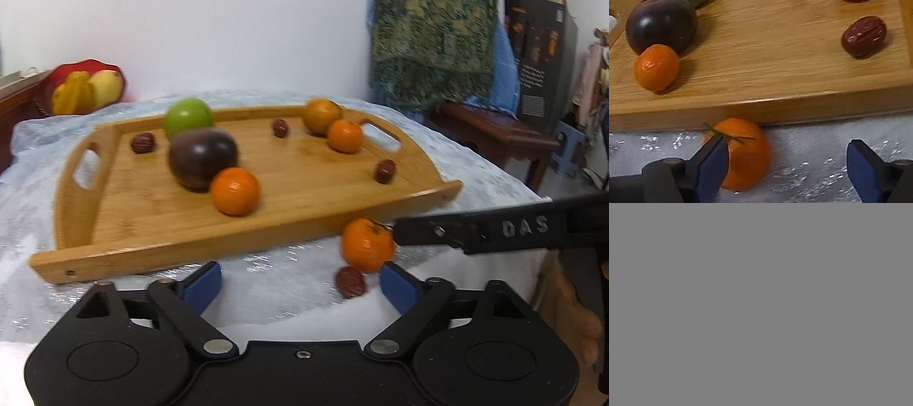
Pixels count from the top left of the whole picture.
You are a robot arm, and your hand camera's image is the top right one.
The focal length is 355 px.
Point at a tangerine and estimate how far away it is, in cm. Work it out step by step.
Pixel: (748, 155)
Edges: (738, 118), (749, 188)
Size in the image = sqrt((749 - 738)^2 + (188 - 118)^2) = 71 px
True size ≈ 3.9 cm
Distance from the camera = focal length * true size / size in the image = 355 * 3.9 / 71 = 19.5 cm
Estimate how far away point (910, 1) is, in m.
0.241
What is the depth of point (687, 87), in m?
0.258
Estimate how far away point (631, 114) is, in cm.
22.6
